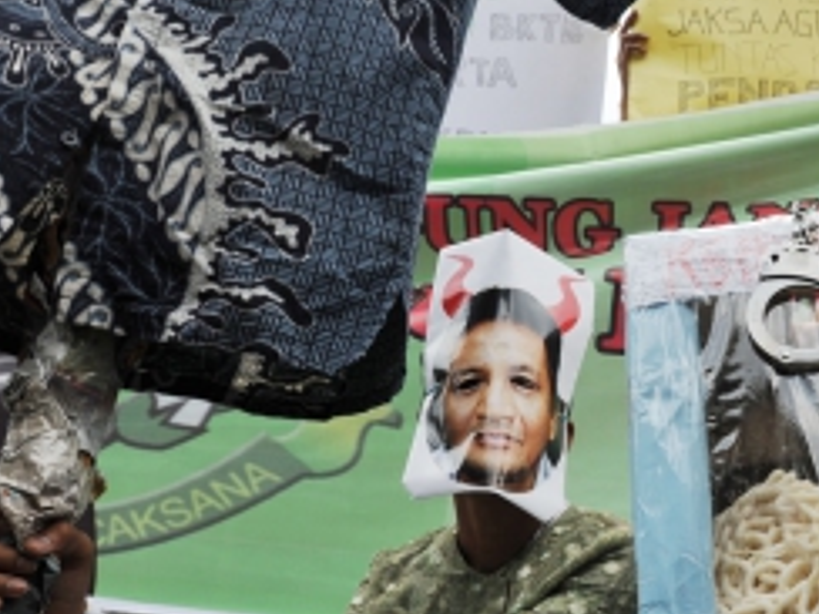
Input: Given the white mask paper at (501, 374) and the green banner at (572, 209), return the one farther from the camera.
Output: the green banner
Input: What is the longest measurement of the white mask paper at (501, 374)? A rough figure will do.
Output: Best guess, 0.3 metres.
